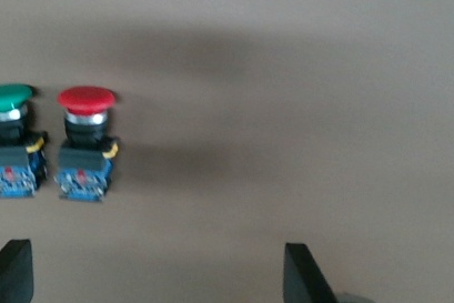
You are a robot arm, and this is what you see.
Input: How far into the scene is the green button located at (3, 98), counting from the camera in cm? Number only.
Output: 28.7
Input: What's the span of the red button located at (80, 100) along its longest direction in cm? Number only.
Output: 3.7
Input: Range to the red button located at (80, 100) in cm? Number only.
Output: 28.9
